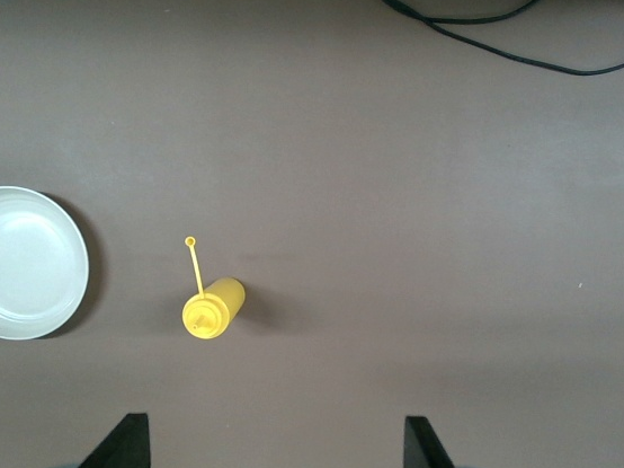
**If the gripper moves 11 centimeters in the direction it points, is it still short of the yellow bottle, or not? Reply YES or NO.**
YES

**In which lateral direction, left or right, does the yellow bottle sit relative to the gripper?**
Aligning the TCP with the yellow bottle requires a shift to the left.

